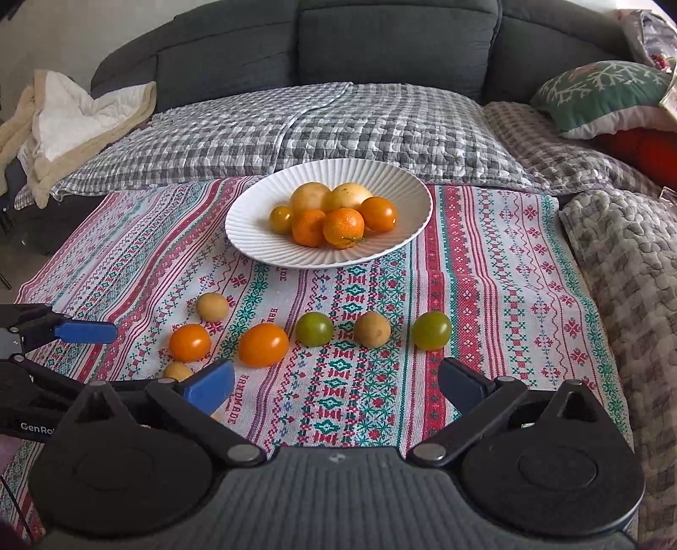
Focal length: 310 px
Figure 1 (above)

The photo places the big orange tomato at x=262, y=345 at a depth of 21.8 centimetres.
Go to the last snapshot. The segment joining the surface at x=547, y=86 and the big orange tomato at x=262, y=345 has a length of 68.9 centimetres.
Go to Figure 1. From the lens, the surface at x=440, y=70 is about 66.2 centimetres away.
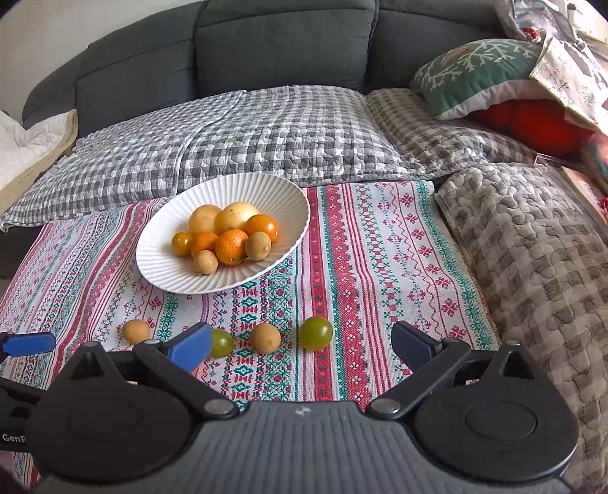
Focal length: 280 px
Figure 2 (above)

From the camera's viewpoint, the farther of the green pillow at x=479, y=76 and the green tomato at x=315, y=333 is the green pillow.
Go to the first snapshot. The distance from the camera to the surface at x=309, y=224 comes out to 29.2 centimetres.
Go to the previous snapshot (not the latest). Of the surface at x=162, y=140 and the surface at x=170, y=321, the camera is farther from the surface at x=162, y=140.
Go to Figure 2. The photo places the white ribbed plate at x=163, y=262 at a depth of 29.8 centimetres.
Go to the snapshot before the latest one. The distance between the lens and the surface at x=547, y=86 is 42.9 centimetres.
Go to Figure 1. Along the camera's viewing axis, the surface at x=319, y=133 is 43.6 centimetres out.
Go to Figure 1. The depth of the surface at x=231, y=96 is 82.3 centimetres.
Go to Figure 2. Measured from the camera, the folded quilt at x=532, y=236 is 22.2 centimetres away.
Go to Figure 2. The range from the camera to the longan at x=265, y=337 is 23.1 centimetres.
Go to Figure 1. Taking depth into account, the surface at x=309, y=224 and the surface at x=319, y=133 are 22.3 centimetres apart.
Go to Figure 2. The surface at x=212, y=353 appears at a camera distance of 23.0 centimetres.
